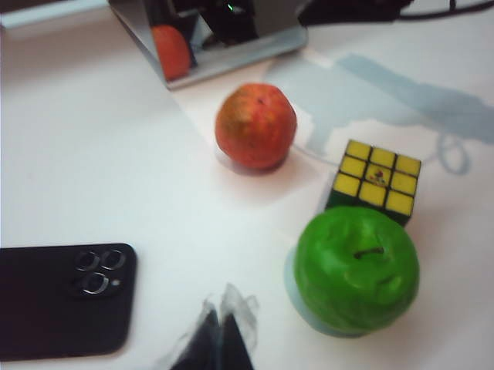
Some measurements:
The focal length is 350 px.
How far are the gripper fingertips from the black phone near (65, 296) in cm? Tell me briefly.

The fingertips are 20 centimetres from the black phone near (65, 296).

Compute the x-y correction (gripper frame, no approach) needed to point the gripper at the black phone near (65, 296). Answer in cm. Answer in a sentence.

Move the gripper 13 centimetres to the left and 11 centimetres down.

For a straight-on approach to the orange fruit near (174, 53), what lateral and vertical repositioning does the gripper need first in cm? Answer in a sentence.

The offset is 8 centimetres to the left and 2 centimetres up.

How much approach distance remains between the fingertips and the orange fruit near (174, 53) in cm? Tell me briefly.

I'd say 34 centimetres.

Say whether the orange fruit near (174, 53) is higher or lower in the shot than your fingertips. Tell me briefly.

The orange fruit near (174, 53) is higher in the shot.

